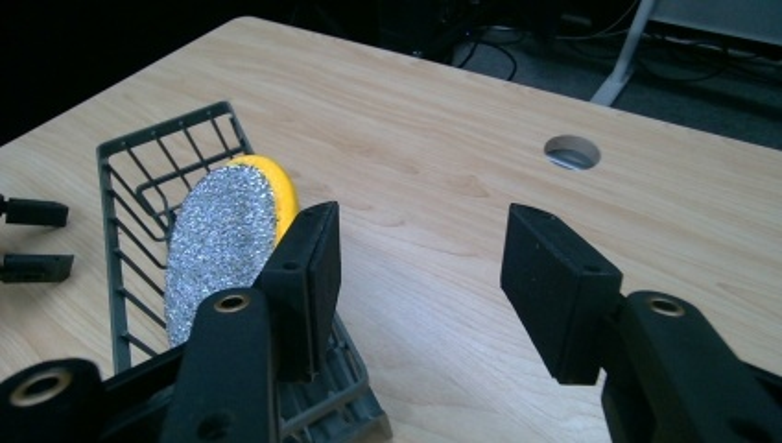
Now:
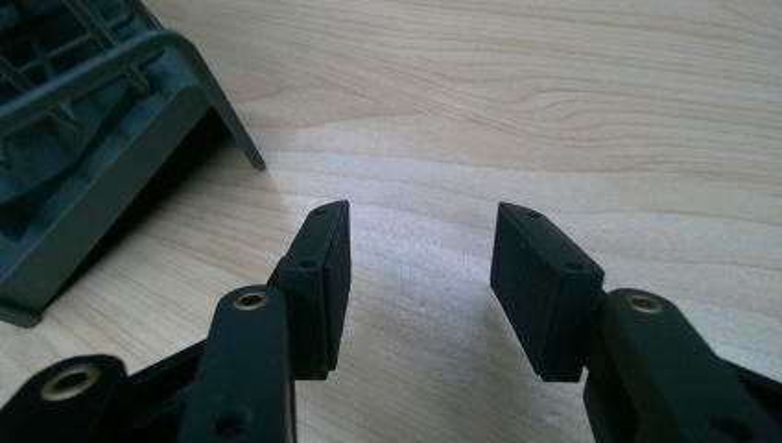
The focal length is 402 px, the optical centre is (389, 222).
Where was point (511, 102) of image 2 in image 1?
[558, 418]
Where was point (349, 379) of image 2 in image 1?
out of view
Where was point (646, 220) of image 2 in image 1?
out of view
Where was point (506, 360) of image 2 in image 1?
out of view
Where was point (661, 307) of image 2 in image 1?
on the gripper
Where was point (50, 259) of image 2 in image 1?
out of view
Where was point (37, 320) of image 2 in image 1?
out of view
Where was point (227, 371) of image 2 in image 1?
on the gripper
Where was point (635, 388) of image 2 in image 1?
on the gripper
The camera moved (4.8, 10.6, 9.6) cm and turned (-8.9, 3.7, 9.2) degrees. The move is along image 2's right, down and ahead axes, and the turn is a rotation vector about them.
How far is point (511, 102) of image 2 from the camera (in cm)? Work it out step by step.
Same point in image 1: (558, 418)
Lens distortion: small
With the camera's turn undone = (558, 418) rotated by (8.9, -3.7, -9.2) degrees = (542, 317)
Shift in y = 317 - 102 = 215 px
Pixels from centre = 317 - 222 = 95 px
Depth = (focal length × move down - pixels from centre × move ahead) / shift = (402 × 10.6 - 95 × 9.6) / 215 = (4261.2 - 912) / 215 = 3349.2 / 215 = 15.6 cm
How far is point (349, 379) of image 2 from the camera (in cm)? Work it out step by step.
Same point in image 1: out of view, so can't triangulate
Estimated depth ≈ 11.0 cm
